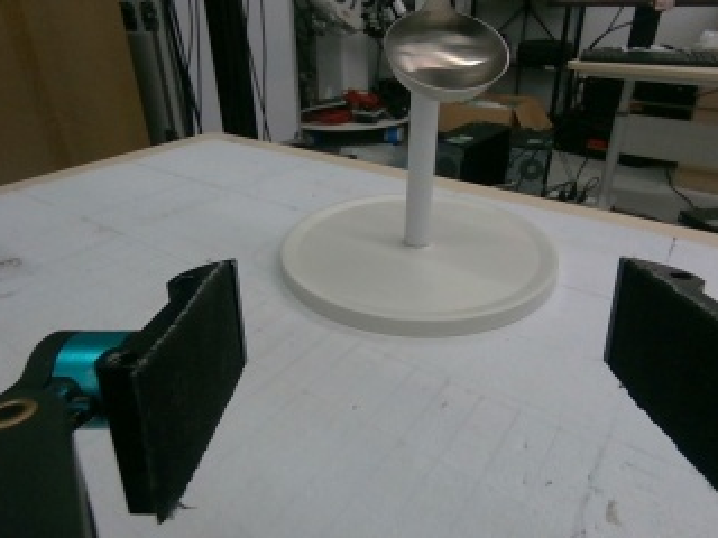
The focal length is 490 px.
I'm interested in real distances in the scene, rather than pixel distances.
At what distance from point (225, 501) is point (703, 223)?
200.8cm

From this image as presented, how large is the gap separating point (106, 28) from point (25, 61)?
34.4 cm

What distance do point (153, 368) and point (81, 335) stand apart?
0.073 feet

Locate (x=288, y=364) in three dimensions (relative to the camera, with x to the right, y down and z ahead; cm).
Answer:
(-3.9, 5.3, 27.1)

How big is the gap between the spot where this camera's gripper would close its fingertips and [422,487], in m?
0.122

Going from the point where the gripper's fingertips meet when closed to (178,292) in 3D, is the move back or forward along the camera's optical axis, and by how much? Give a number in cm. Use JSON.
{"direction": "back", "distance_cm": 2.6}

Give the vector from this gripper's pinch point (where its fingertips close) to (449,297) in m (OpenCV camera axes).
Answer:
(0.045, 0.009, 0.193)

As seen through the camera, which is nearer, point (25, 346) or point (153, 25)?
point (25, 346)

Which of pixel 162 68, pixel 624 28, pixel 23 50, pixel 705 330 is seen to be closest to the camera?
pixel 705 330

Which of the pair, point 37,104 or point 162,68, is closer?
point 37,104

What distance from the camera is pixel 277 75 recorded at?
2.605m

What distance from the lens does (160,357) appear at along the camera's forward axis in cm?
7.0

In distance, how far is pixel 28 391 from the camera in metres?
0.064

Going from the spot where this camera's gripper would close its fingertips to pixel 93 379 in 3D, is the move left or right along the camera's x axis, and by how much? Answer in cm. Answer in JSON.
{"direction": "left", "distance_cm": 5.2}

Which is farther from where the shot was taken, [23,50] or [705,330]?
[23,50]

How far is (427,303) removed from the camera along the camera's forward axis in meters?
0.299

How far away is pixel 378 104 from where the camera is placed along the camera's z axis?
3.007m

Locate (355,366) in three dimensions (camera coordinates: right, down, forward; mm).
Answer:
(-2, 54, 268)

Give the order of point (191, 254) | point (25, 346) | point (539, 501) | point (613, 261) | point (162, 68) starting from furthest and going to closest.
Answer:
point (162, 68) > point (191, 254) > point (613, 261) > point (25, 346) > point (539, 501)

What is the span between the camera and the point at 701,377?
7.4 centimetres

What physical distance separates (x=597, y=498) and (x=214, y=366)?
179 millimetres

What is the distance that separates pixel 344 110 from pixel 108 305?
9.241ft

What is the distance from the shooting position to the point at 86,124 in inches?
79.59

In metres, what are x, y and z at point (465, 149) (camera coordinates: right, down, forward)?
(0.370, -0.416, 1.674)

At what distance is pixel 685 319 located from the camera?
0.078 metres

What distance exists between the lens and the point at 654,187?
7.265 ft

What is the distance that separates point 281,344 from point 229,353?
0.634 feet
